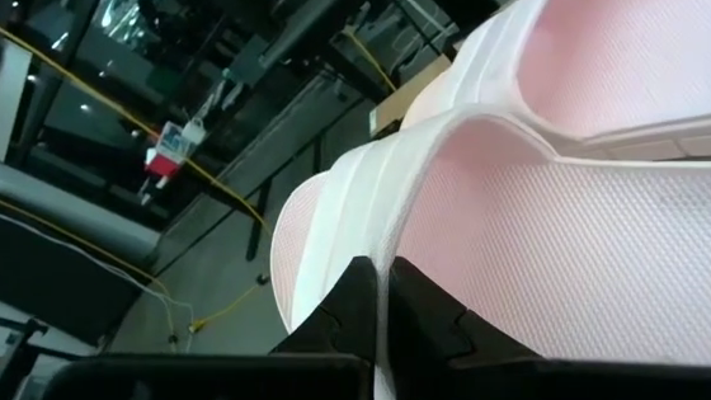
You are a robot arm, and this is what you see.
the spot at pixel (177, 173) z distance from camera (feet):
7
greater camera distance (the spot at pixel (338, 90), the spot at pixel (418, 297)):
spot at pixel (338, 90)
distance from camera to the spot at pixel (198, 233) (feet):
13
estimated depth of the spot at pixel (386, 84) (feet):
7
